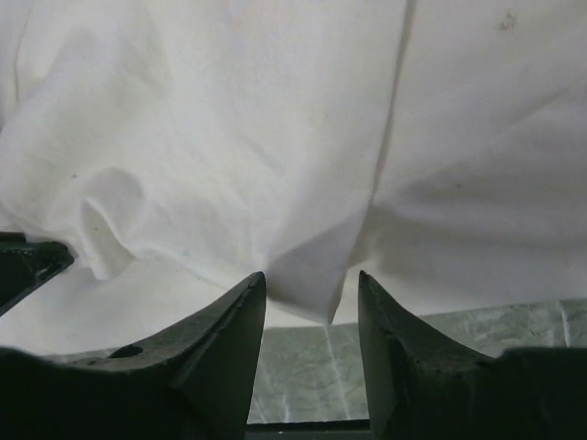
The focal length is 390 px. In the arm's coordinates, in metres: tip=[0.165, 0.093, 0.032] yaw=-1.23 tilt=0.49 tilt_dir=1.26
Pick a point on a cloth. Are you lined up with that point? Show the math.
Cloth: at (436, 145)
Going straight down, the gripper lands at: (312, 280)
Error right in the picture ≈ 0.035 m
Error up in the picture ≈ 0.051 m
Picture right, in the arm's axes = (cos(yaw), sin(yaw)) = (cos(-1.23), sin(-1.23)) = (0.334, -0.942)
Picture up, in the arm's axes = (-sin(yaw), cos(yaw)) = (0.942, 0.334)
Move = error right × picture right + error up × picture up = 0.035 × (0.334, -0.942) + 0.051 × (0.942, 0.334) = (0.060, -0.016) m
New position = tip + move = (0.165, 0.093) + (0.060, -0.016) = (0.225, 0.077) m
Length of the move = √(0.060² + (-0.016)²) = 0.062 m
Lined up (within 0.02 m)? 0.062 ≥ 0.02, so no
